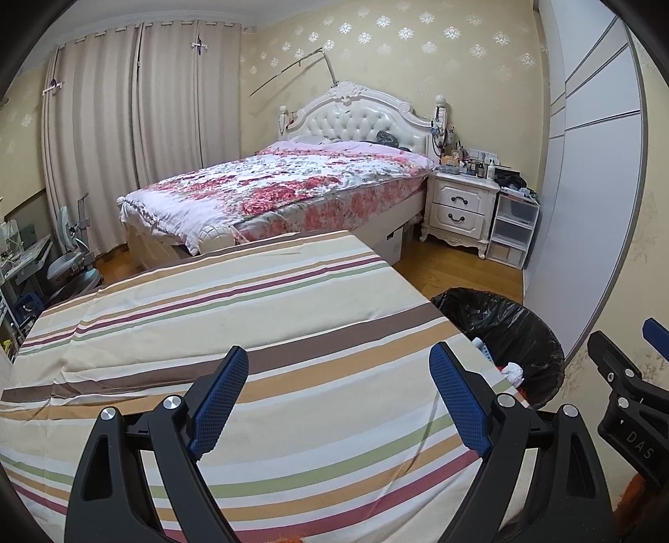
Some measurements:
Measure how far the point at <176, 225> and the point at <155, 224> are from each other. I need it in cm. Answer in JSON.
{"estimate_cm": 22.3}

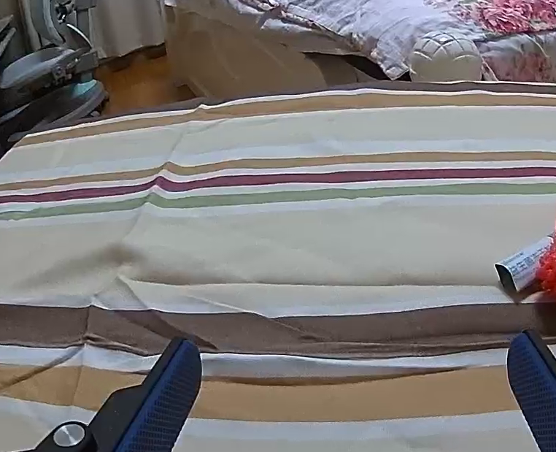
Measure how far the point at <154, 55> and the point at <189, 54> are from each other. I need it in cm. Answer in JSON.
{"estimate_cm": 93.4}

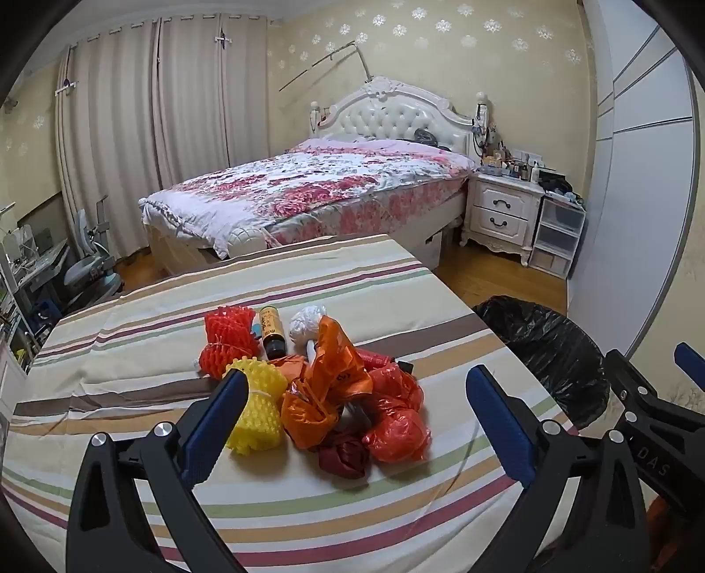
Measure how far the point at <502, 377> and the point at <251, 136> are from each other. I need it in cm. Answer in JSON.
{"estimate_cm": 334.7}

